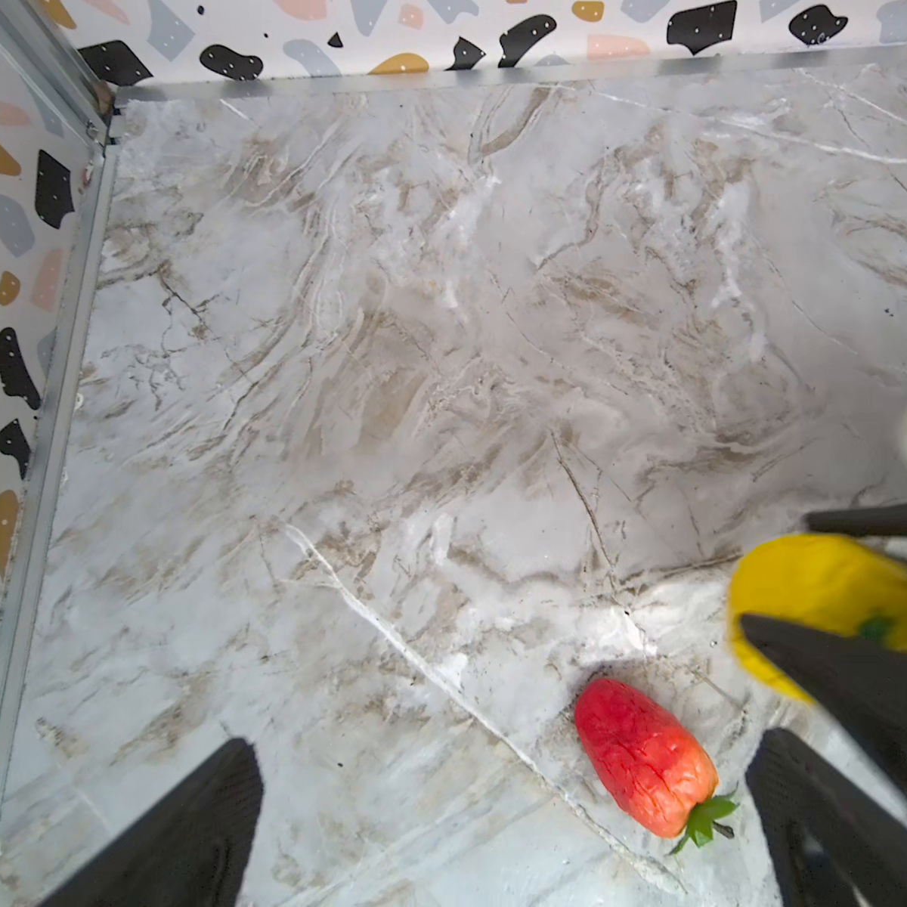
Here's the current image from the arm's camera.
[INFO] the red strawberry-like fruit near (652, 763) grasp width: 4.8 centimetres.
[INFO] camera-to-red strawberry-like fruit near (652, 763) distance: 24.7 centimetres.
